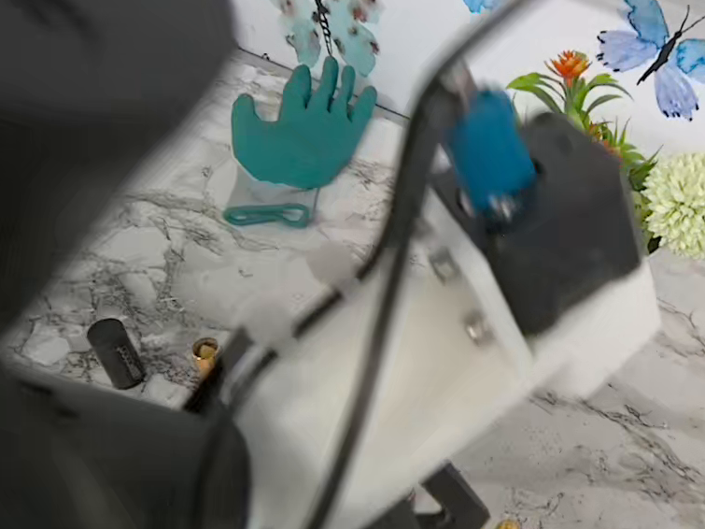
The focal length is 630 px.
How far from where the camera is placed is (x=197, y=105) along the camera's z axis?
6.3 cm

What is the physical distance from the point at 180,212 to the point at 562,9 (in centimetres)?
36.5

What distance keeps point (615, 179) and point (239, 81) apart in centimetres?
66.3

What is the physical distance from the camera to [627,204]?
112 millimetres

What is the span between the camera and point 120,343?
0.466 m

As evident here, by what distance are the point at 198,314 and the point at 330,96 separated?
263mm

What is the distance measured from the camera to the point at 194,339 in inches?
20.02

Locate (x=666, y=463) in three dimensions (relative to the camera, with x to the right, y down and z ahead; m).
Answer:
(0.217, 0.132, 0.399)

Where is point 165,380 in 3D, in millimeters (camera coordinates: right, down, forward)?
(-114, 73, 485)

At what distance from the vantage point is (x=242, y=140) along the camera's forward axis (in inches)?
25.14

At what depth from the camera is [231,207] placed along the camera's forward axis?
0.591 metres

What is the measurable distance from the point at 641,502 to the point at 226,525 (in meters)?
0.360

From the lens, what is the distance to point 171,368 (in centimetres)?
49.4

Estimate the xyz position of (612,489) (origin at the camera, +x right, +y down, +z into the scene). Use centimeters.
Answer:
(17.2, 14.3, 39.3)

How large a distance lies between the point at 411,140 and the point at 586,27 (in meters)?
0.506

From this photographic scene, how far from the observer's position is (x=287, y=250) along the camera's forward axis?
1.845 ft

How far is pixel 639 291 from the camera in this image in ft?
0.389
